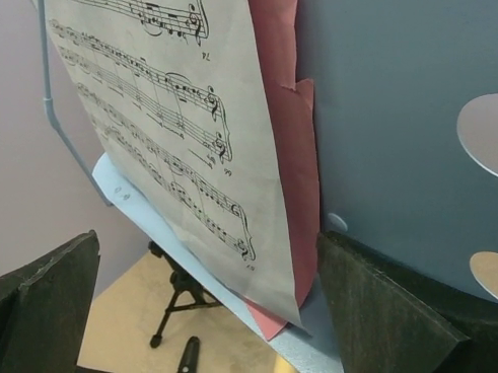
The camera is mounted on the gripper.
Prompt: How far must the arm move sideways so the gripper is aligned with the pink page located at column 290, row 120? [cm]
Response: right: 2.3

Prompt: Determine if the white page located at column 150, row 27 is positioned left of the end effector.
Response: yes

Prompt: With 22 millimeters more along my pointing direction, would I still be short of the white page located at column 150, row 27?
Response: yes

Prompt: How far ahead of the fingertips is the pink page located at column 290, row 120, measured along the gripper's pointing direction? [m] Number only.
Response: 0.005

